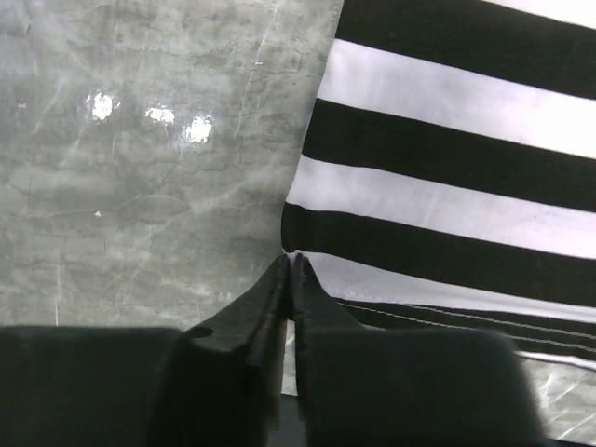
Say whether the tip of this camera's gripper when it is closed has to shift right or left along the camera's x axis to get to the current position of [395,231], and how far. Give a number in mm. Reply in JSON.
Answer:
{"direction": "right", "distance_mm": 41}

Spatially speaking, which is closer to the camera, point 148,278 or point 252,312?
point 252,312

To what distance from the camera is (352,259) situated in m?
0.149

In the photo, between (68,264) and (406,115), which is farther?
(68,264)

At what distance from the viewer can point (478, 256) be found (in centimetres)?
14.8

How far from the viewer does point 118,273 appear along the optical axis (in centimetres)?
15.4

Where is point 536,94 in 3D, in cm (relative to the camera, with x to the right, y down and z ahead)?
(7.8, -4.3, 12.2)

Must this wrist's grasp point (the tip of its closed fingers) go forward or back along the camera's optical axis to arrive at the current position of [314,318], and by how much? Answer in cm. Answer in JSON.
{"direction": "back", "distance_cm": 6.4}

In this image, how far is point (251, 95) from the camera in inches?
4.86

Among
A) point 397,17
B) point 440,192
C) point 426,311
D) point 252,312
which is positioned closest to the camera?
point 252,312

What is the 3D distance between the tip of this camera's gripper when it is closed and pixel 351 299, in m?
0.030

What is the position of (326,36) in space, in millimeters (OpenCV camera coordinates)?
(7, -59, 116)

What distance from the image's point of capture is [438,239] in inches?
5.72

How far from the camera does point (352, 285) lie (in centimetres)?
15.4

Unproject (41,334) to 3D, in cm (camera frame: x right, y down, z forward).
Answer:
(-2.5, 1.1, 3.4)

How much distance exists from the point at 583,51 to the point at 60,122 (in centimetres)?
17.7

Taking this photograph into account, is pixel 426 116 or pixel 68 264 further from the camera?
pixel 68 264

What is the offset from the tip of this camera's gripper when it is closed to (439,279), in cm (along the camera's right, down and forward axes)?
(6.1, 0.6, 0.3)

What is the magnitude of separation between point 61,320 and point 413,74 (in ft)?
0.591

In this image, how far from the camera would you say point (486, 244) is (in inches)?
5.74

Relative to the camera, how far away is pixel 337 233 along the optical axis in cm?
14.5

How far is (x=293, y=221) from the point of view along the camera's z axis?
0.468 feet

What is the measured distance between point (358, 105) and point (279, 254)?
6.5 centimetres

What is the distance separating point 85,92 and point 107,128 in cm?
1.3

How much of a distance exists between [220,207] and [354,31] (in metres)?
0.077

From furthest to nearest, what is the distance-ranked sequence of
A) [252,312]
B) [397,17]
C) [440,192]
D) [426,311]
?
[426,311]
[440,192]
[397,17]
[252,312]
